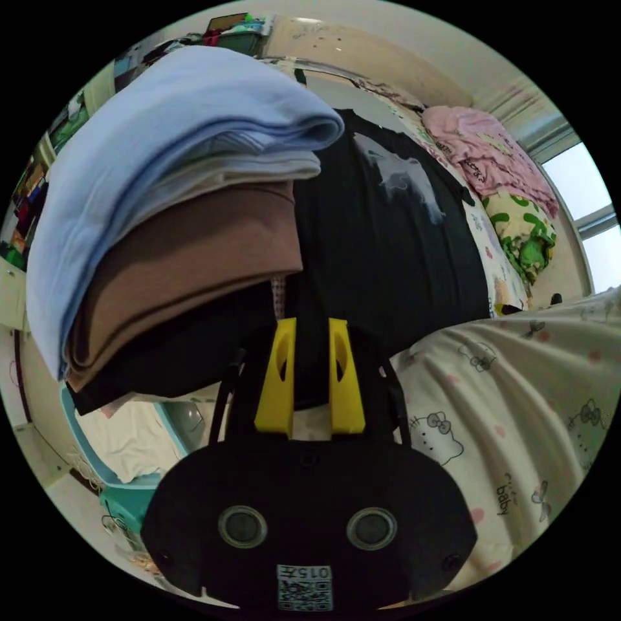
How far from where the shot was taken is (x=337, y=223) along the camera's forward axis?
295 millimetres

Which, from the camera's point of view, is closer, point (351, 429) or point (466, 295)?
point (351, 429)

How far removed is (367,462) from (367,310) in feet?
0.840

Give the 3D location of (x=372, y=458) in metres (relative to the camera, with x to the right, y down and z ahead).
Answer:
(0.019, 0.044, 0.045)

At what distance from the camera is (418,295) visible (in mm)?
321

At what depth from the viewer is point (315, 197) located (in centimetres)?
29.4

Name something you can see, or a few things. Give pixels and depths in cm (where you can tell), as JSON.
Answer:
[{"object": "pink garment", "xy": [484, 148]}, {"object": "black t-shirt", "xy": [389, 246], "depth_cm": 31.8}, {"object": "green-patterned quilt", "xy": [524, 239]}]

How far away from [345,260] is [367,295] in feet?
0.222

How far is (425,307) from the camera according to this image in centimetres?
32.2

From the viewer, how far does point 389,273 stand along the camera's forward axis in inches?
12.10

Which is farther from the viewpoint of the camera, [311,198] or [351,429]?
[311,198]

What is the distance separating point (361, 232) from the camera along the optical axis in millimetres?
306

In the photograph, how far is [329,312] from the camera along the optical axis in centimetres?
26.4

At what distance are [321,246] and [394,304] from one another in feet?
0.519

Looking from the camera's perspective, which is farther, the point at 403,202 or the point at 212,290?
the point at 403,202

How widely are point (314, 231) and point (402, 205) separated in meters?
0.257

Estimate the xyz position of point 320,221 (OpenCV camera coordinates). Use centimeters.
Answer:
(1.4, -16.4, 28.7)

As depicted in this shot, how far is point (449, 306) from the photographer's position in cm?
34.6
